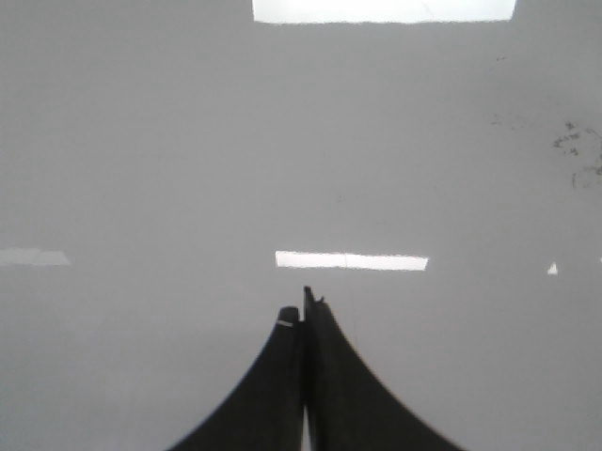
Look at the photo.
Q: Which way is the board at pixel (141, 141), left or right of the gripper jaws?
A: left
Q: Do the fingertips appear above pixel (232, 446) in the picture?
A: yes
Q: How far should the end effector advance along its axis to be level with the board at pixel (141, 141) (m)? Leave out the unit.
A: 0.288
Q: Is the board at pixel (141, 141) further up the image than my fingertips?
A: yes
